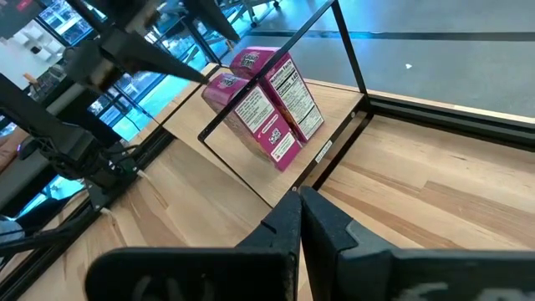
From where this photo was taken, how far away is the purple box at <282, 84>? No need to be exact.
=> 30 cm
